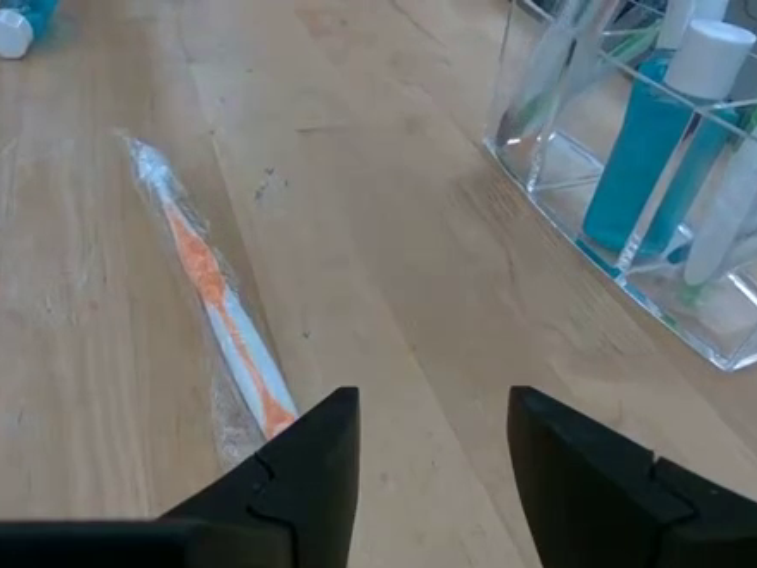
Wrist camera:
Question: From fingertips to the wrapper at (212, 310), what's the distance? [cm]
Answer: around 11.9 centimeters

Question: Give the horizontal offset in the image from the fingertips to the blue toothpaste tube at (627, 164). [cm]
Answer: right 9.1 centimeters

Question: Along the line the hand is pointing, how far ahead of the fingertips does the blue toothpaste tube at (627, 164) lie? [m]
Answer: around 0.140 meters

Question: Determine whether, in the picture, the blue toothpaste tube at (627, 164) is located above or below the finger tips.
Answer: above

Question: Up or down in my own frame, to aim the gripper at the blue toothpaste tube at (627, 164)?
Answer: up

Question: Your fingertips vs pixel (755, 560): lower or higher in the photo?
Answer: higher

